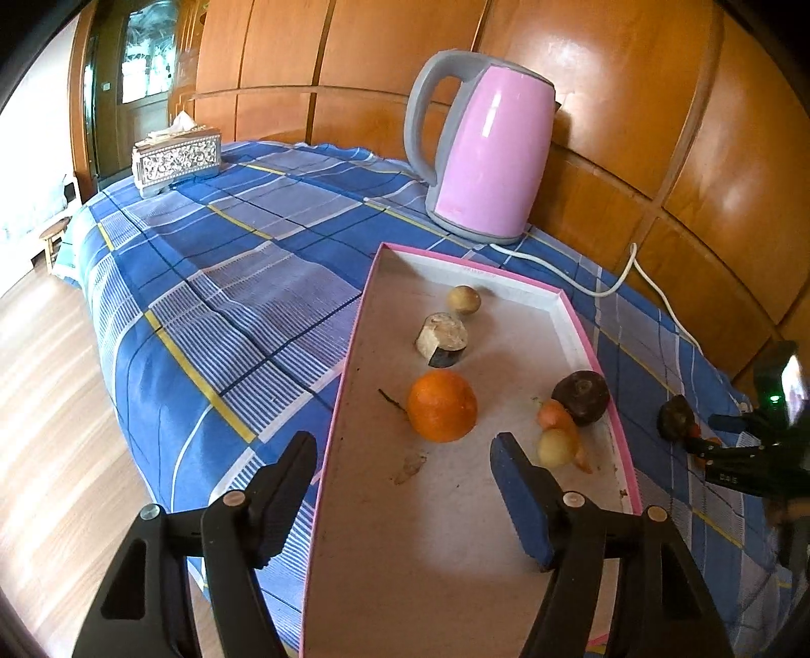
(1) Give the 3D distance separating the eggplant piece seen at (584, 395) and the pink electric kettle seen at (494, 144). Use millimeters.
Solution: Approximately 285 millimeters.
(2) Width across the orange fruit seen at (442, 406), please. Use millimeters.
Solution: I'd say 38 millimeters.
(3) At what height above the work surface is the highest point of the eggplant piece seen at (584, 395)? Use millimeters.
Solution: It reaches 31 millimeters.
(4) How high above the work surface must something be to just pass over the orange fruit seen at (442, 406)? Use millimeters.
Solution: Its top is 37 millimeters up.
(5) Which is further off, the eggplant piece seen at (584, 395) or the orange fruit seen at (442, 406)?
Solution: The eggplant piece, I'd say.
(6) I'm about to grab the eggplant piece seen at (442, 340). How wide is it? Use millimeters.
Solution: 32 millimeters or so.
